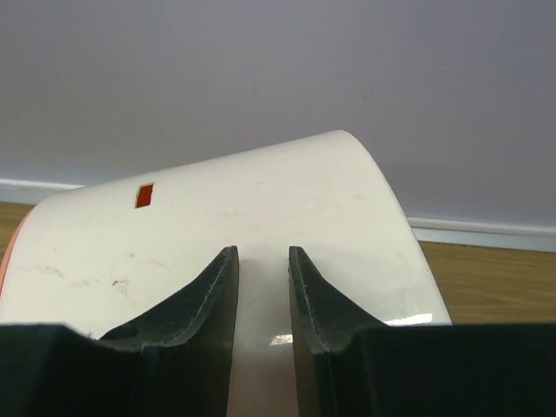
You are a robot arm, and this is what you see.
Question: Please compare point (171, 14) and point (310, 251) and say which is nearer to the camera. Answer in a sentence.
Answer: Point (310, 251) is in front.

Question: In this picture, how far from the camera is point (61, 105)? Use cm. A rough figure will do. Answer in a sentence.
Answer: I'd estimate 39 cm.

Question: What's the depth of point (369, 207) in this frame? Use cm. A rough figure will do. Answer in a sentence.
Answer: Its depth is about 17 cm.

Question: Need to know the nearer one: point (185, 92) or point (152, 25). Tell me briefly.
Answer: Closer: point (152, 25)

